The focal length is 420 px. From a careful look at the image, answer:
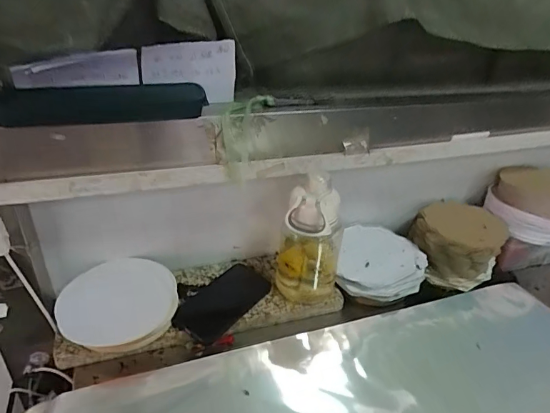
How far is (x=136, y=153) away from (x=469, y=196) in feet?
2.103

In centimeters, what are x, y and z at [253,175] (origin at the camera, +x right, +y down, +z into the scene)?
(-2.7, -4.0, 54.4)

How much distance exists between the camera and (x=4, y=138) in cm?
44.5

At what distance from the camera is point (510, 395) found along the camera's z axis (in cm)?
53.3

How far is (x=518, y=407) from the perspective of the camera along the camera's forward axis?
51.8cm

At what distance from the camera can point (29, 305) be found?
0.567 meters

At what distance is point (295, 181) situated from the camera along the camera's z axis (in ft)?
1.932

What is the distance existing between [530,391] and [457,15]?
602mm

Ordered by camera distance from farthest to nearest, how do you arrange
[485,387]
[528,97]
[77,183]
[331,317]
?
[528,97] → [331,317] → [485,387] → [77,183]

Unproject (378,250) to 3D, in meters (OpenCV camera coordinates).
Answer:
(0.171, 0.073, 0.700)

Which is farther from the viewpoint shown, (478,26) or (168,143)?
(478,26)

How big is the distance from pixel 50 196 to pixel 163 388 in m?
0.263

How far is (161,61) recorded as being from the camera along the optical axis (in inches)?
20.40

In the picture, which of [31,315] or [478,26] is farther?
[478,26]

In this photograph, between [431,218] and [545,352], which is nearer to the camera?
[545,352]

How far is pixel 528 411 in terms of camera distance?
511 millimetres

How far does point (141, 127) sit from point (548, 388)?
591 mm

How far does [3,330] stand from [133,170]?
0.980ft

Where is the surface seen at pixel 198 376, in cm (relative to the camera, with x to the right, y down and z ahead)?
(-9.4, 20.9, 52.1)

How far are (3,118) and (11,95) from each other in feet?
0.107

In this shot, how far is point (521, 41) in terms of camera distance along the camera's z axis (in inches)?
32.54

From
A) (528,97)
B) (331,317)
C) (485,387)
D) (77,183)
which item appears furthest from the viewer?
(528,97)

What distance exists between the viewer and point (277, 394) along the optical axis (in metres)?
0.512
